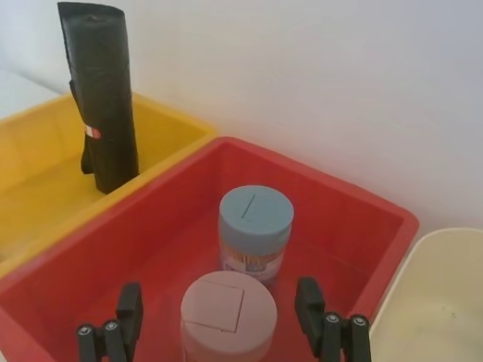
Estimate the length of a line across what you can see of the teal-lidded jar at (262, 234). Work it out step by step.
Physical size ≈ 4.5 cm
Opposite edges: (219, 221), (287, 242)
Size in the image = √((287 − 219)² + (242 − 221)²) = 71 px
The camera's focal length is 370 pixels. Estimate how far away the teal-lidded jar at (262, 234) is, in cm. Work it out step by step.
Depth = focal length × physical size / size in the image = 370 × 4.5 / 71 = 23.5 cm
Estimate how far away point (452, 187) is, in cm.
27.1
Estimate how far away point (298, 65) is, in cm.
29.8
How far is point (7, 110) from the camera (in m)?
0.486
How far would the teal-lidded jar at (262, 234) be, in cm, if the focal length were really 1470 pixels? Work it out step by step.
Depth = focal length × physical size / size in the image = 1470 × 4.5 / 71 = 93.2 cm
